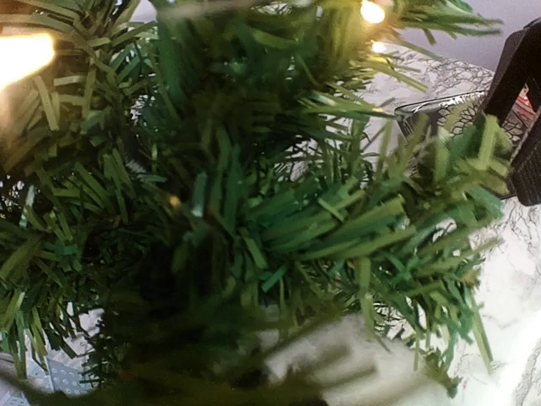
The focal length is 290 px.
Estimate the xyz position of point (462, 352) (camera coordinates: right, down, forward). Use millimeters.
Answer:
(183, 140, 214)

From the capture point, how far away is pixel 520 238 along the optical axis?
24.7 cm

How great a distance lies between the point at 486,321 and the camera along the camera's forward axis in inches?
8.66

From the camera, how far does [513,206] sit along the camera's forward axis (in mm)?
268

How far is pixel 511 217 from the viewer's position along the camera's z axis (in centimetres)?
26.3

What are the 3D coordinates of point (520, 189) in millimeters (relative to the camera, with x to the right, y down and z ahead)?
(79, -6, 68)

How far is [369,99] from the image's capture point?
1.470 feet

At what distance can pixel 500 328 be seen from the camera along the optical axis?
0.687 ft

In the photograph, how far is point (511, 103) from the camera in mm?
89

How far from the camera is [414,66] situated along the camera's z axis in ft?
1.530

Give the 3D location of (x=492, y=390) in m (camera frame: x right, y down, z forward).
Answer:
(0.208, 0.174, 0.180)

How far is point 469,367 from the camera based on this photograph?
0.665 ft
